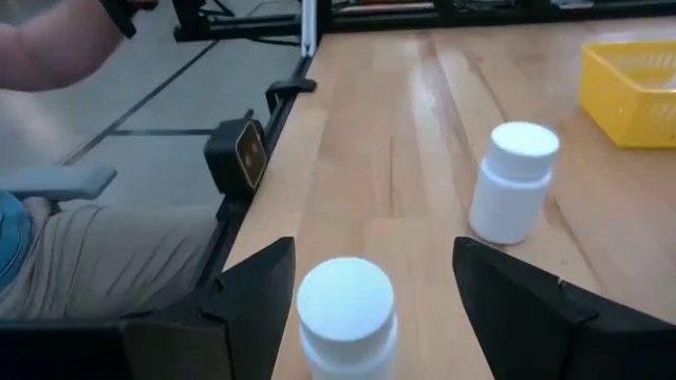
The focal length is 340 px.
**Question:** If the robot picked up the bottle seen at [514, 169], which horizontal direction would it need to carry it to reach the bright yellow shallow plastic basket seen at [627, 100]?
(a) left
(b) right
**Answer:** b

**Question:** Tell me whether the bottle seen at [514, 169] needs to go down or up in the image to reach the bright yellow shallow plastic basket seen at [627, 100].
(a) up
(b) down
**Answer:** a

